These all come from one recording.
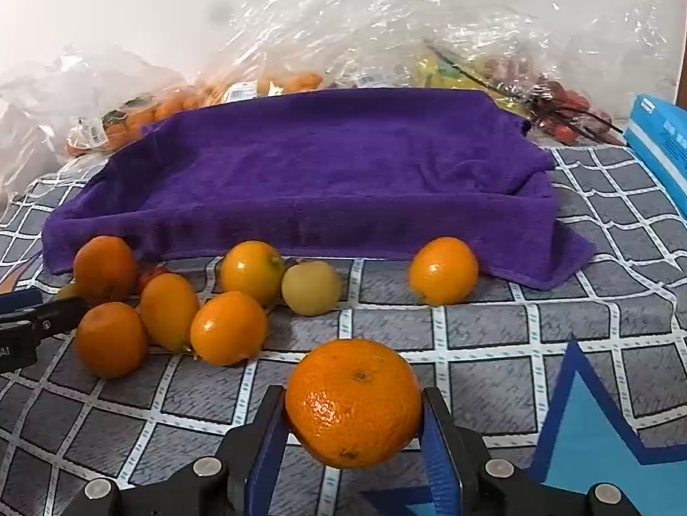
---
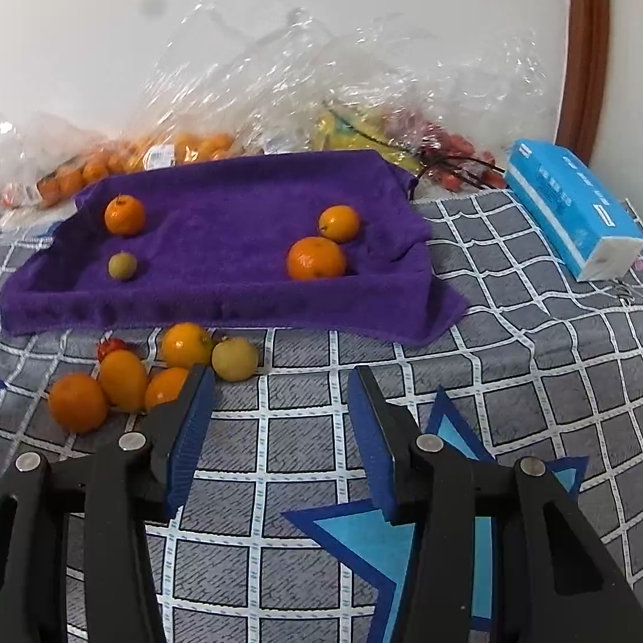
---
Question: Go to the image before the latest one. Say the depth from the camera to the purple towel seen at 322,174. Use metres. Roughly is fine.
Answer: 0.27

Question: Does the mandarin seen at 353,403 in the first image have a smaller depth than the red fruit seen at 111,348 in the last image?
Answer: Yep

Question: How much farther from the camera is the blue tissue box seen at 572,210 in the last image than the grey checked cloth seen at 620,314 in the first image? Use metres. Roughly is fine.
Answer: 0.09

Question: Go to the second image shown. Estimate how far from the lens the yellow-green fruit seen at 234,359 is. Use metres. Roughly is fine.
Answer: 0.21

